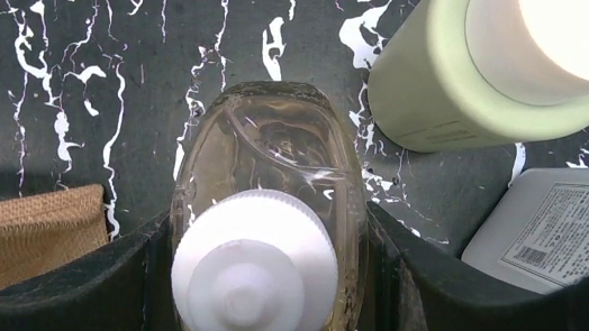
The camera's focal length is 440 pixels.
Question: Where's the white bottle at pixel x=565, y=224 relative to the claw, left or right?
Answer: From what I can see, right.

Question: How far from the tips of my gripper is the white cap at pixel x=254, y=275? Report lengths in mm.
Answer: Something like 66 millimeters.

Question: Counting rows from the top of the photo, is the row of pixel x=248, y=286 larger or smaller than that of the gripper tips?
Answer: The row number is larger for pixel x=248, y=286.

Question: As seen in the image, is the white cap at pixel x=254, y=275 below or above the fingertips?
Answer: In the image, the white cap at pixel x=254, y=275 is below the fingertips.

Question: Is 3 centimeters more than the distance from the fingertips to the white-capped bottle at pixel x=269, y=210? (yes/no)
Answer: no

